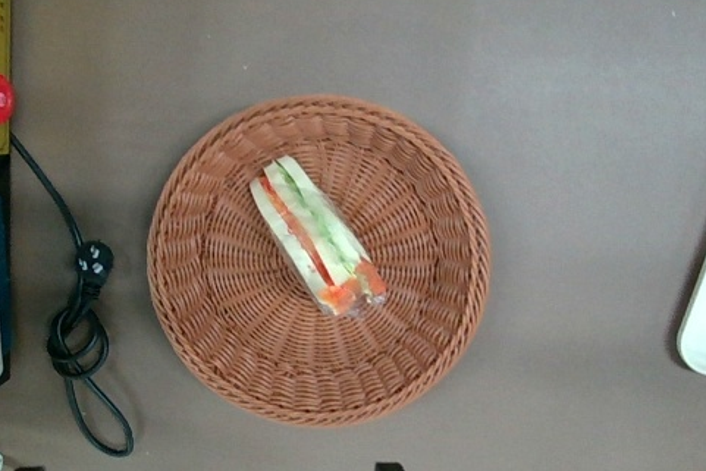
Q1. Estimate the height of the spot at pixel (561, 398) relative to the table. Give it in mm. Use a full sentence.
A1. The spot at pixel (561, 398) is 0 millimeters above the table.

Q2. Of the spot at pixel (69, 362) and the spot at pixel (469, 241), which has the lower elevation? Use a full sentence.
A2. The one that's lower is the spot at pixel (69, 362).

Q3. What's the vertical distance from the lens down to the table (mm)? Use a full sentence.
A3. The lens's height over the table is 530 millimeters.

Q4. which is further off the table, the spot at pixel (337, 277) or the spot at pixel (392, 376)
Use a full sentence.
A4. Of the spot at pixel (337, 277) and the spot at pixel (392, 376), the spot at pixel (337, 277) is higher.

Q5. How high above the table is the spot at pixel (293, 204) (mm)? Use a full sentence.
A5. Measured up from the table, the spot at pixel (293, 204) is at 67 millimeters.

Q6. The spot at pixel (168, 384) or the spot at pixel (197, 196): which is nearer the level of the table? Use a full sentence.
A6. Of the spot at pixel (168, 384) and the spot at pixel (197, 196), the spot at pixel (168, 384) is lower.

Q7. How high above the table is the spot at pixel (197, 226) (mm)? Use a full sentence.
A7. Measured up from the table, the spot at pixel (197, 226) is at 21 millimeters.

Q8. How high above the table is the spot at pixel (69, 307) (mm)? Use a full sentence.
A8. Measured up from the table, the spot at pixel (69, 307) is at 18 millimeters.

